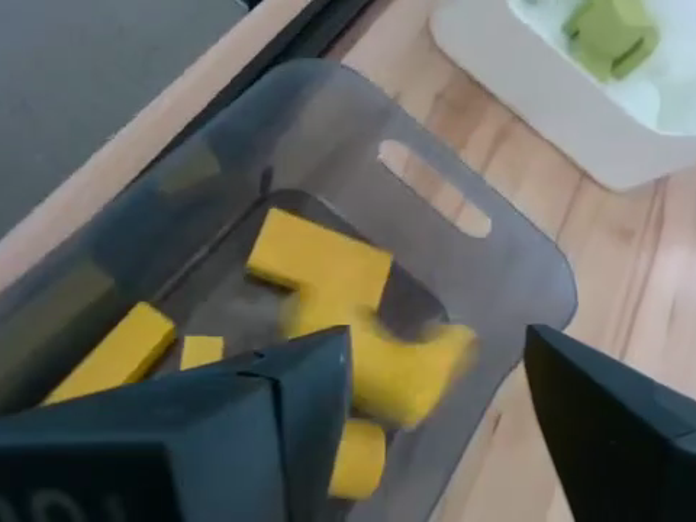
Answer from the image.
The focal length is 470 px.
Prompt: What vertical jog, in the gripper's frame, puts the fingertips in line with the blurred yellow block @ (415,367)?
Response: down by 4.4 cm

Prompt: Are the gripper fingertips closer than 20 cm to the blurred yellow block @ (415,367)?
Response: yes

